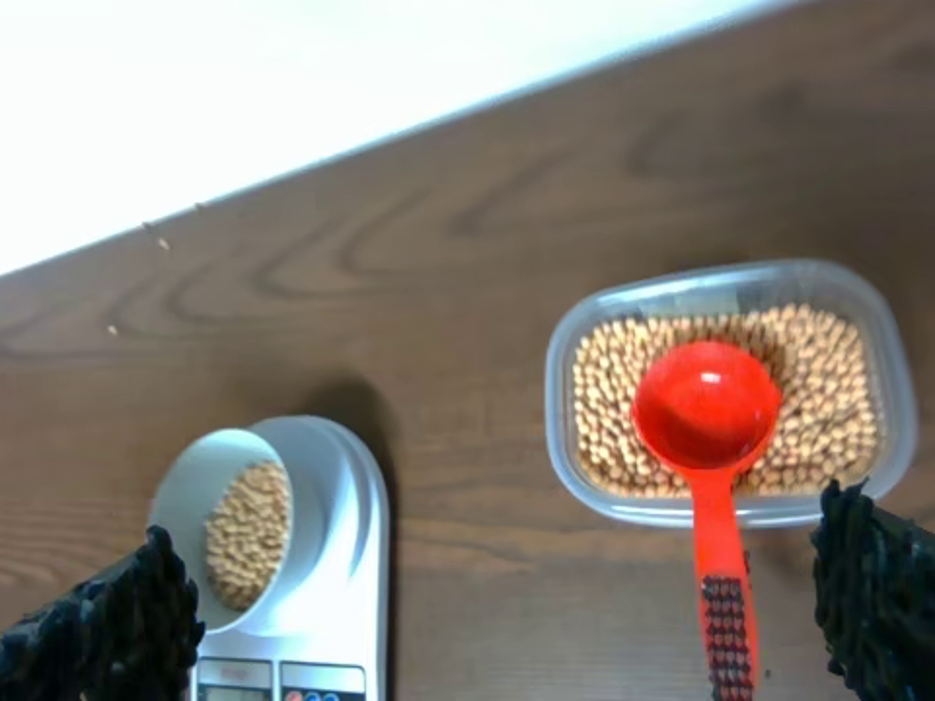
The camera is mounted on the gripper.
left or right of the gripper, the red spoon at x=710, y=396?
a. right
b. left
a.
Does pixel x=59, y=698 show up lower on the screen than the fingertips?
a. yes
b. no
a.
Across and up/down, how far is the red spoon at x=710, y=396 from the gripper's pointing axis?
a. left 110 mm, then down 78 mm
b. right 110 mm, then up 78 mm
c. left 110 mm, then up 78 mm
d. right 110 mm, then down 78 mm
d.
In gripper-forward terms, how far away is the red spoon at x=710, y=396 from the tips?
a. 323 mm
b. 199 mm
b.
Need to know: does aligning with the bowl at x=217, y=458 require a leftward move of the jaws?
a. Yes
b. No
a.
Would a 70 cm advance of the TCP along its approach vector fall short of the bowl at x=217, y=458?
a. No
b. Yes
a.
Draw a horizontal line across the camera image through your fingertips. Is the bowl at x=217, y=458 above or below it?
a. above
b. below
a.
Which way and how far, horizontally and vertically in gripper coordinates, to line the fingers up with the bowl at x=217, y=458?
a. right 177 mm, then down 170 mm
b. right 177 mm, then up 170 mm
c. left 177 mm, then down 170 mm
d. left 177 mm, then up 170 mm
c.
